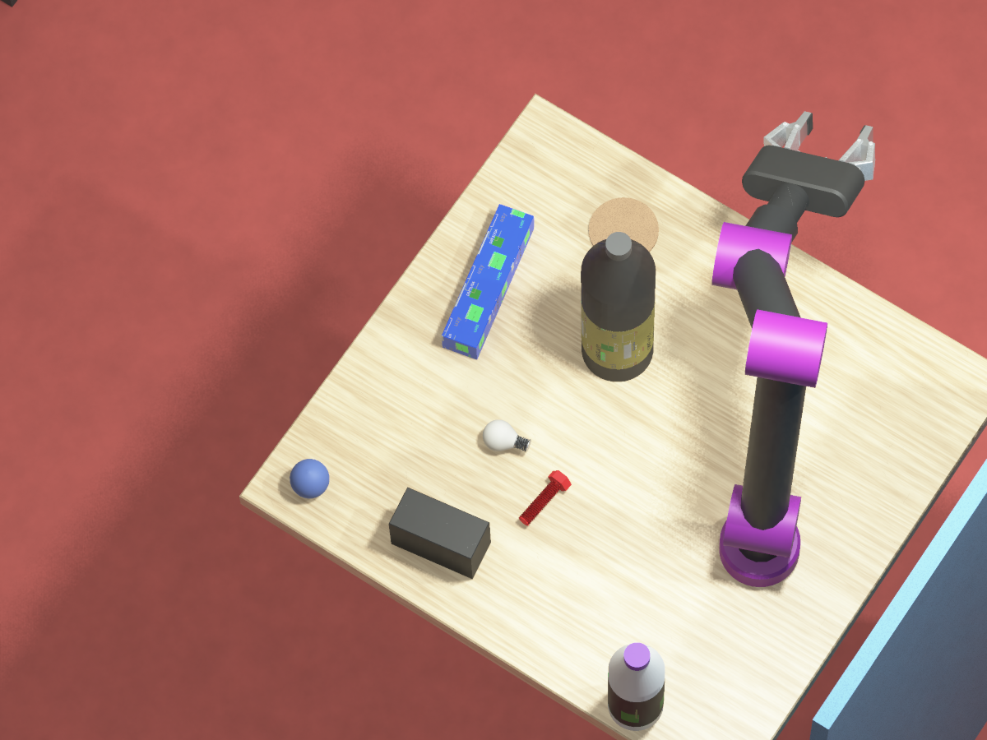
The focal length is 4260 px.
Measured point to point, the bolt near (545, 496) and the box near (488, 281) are 0.28 metres apart.
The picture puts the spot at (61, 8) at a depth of 6.38 metres.
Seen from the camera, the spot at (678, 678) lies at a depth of 5.03 metres.
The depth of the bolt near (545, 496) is 5.10 metres.
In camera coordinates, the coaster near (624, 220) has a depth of 5.26 metres.
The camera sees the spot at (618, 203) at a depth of 5.27 metres.
